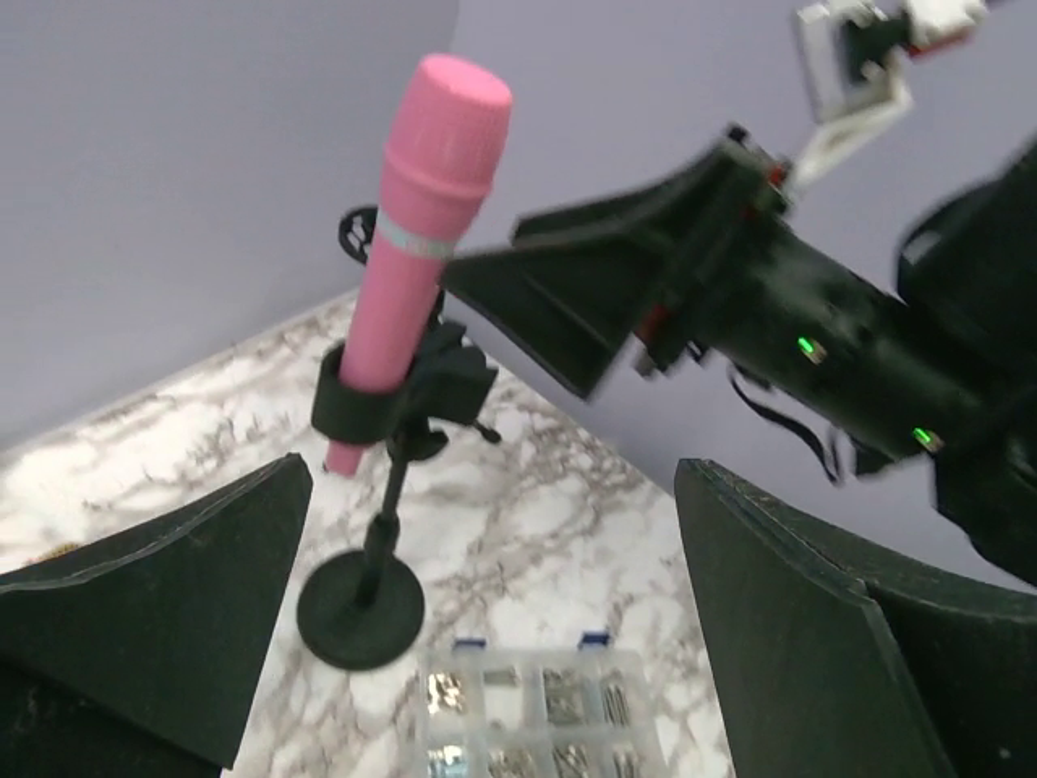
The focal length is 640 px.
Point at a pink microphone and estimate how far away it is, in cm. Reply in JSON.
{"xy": [444, 146], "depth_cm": 23.5}
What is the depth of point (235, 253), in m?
0.64
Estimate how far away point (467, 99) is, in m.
0.23
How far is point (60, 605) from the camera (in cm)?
7.0
